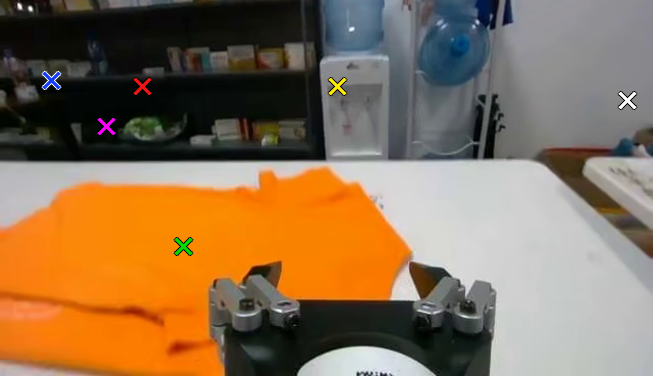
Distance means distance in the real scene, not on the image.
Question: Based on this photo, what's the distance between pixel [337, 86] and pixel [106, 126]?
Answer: 1.49 metres

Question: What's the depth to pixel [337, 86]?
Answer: 1.46 metres

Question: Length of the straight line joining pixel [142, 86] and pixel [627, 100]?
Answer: 2.61 metres

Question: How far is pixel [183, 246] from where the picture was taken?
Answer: 0.40 metres

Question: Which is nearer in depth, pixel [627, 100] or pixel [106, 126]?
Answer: pixel [627, 100]

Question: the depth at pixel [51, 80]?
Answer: 1.76 metres

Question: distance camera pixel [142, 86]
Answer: 1.96 metres

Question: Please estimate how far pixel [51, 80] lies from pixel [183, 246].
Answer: 1.99 metres

